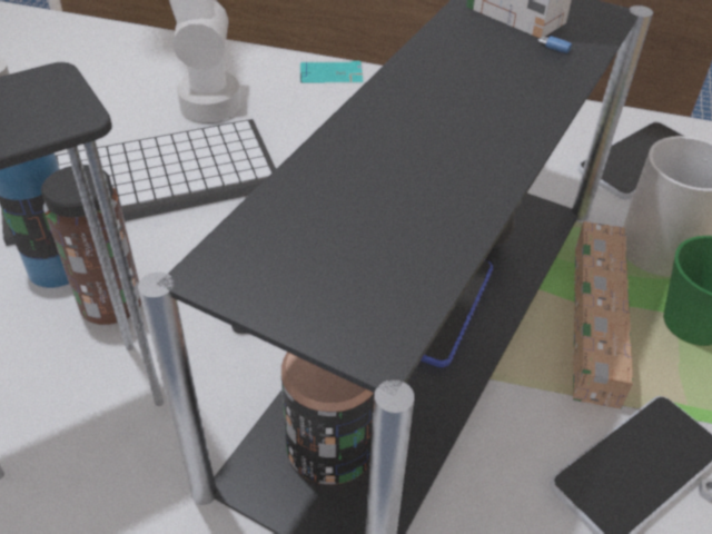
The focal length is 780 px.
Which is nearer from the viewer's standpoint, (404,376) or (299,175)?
(404,376)

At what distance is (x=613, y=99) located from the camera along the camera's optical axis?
753mm

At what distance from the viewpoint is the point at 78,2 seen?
1417 millimetres

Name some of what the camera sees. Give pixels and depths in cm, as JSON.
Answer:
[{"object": "mug", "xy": [676, 204], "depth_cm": 74.2}, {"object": "can", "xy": [325, 423], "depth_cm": 55.7}, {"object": "jar", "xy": [82, 247], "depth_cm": 66.2}]

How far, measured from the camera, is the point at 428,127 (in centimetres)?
56.5

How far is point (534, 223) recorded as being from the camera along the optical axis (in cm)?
85.1

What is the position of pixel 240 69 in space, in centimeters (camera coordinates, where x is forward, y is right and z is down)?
(107.0, -15.9, -27.2)

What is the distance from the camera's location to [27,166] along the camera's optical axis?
676 mm

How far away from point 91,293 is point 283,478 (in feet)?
0.805

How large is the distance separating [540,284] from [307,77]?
1.515 feet

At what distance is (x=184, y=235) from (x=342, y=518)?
14.50 inches

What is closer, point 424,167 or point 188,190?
point 424,167

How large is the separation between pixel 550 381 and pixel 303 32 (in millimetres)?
845

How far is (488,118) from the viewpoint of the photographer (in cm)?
57.4

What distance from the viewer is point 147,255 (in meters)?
0.810

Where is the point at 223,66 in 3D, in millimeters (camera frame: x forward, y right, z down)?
(957, -164, -247)

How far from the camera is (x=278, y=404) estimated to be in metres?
0.676

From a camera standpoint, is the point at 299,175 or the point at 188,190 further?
the point at 188,190
